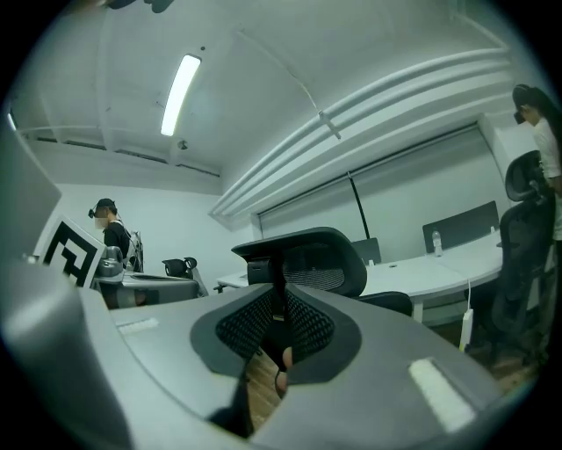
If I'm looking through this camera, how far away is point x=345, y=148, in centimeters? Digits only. 122.4
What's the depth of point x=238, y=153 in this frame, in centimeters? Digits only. 251.4
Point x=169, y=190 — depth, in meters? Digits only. 2.050
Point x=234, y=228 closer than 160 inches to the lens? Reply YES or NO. YES
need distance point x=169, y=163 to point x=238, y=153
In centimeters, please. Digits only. 148.6
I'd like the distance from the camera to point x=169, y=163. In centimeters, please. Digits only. 210.4
